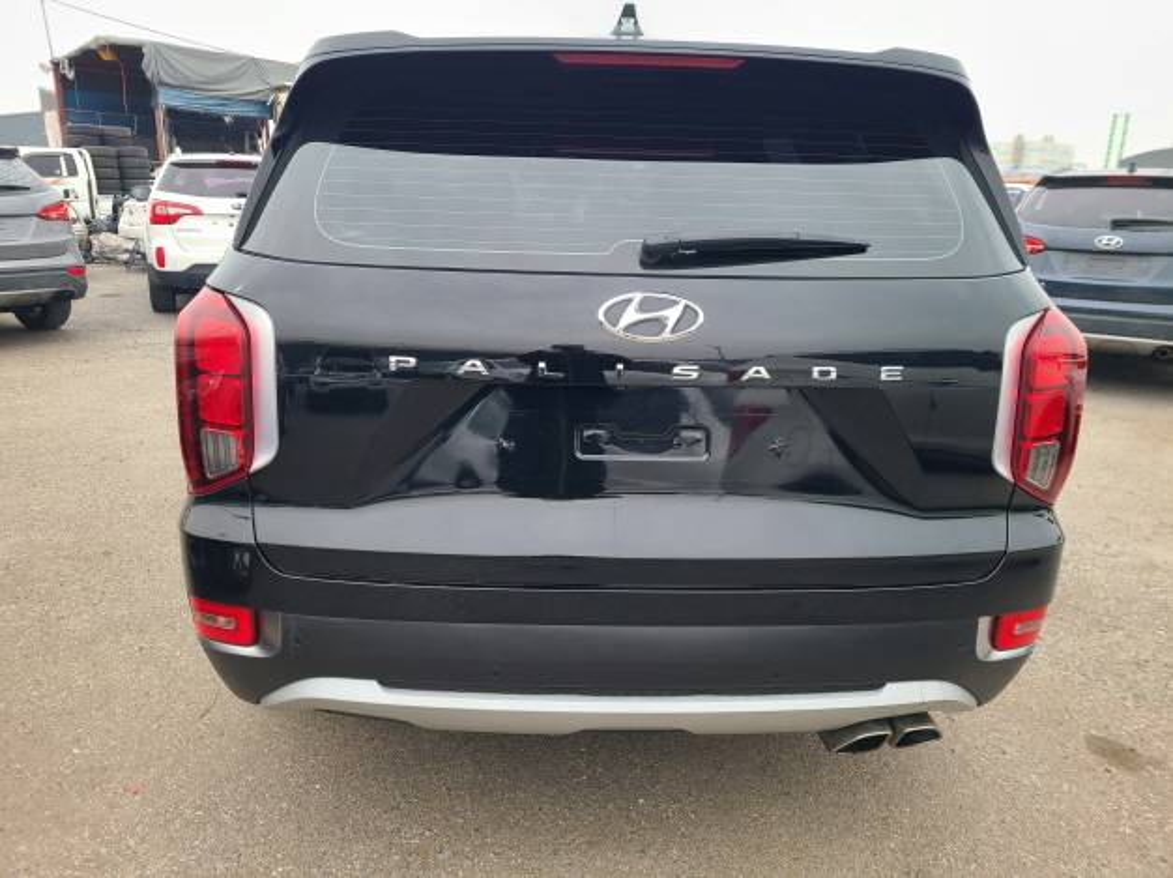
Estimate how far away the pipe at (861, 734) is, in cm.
181.1
